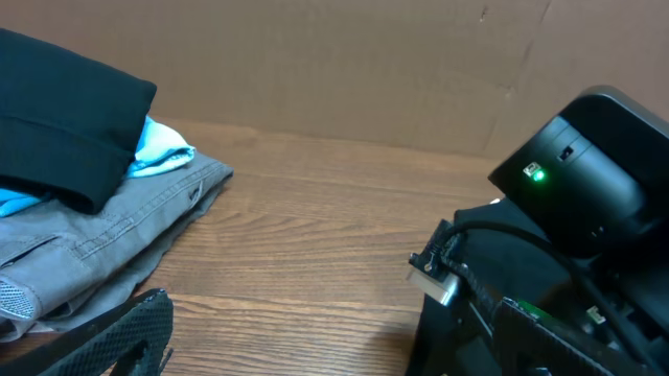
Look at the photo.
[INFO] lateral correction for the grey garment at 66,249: left
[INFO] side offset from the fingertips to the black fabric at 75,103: left by 22 cm
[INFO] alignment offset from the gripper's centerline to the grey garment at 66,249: left by 17 cm; down by 6 cm
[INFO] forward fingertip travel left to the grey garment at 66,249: 10 cm
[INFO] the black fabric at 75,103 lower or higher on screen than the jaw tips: higher
